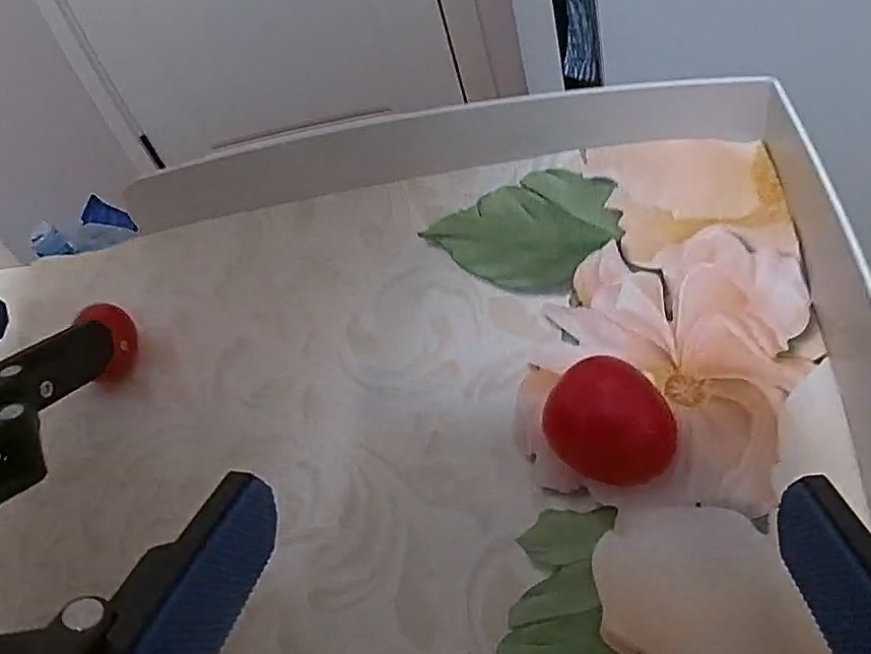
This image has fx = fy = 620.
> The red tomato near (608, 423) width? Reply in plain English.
Roughly 1.4 in.
